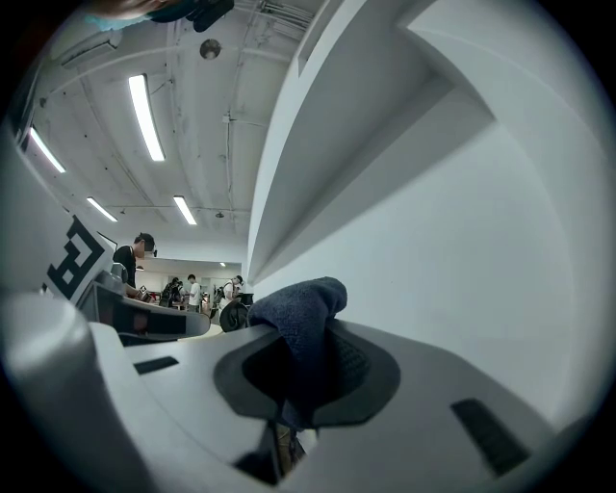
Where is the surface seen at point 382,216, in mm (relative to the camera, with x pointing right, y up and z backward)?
(137, 58, -257)

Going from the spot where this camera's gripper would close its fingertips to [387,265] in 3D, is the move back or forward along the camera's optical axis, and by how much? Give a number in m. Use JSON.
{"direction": "forward", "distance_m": 0.138}

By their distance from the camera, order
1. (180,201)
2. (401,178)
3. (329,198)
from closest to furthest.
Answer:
(401,178) < (329,198) < (180,201)

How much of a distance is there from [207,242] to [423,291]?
210.51 inches

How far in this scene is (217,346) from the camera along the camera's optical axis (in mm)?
54

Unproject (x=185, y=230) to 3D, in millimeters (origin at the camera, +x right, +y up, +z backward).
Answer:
(-4087, 524, -3882)

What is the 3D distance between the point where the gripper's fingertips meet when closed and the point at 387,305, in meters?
0.203

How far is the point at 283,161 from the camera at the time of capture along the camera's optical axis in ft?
1.003

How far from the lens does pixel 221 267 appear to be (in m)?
5.160

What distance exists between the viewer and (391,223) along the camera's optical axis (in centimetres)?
24.0

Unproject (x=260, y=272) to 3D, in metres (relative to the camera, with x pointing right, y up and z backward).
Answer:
(-0.722, -0.366, -2.018)

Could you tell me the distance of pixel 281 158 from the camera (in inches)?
11.66

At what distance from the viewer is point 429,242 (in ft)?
0.579

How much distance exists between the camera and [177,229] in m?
3.768

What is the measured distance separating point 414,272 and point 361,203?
18.4 centimetres

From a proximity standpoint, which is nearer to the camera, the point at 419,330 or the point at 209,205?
the point at 419,330

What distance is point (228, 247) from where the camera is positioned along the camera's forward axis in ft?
14.598

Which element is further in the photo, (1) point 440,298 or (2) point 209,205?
(2) point 209,205

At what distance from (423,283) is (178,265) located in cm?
678.5

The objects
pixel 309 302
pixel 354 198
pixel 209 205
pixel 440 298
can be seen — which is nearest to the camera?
pixel 309 302

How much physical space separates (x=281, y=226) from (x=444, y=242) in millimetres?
606

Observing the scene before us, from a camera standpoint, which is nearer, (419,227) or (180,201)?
(419,227)

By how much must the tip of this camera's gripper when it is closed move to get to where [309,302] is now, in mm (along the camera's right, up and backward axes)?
(6, 17, 16)

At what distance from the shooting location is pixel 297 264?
65.4cm

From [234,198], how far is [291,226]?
292.1cm

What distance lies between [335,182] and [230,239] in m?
4.941

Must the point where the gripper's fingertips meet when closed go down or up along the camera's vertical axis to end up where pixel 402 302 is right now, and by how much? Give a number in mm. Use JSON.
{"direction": "down", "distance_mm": 40}
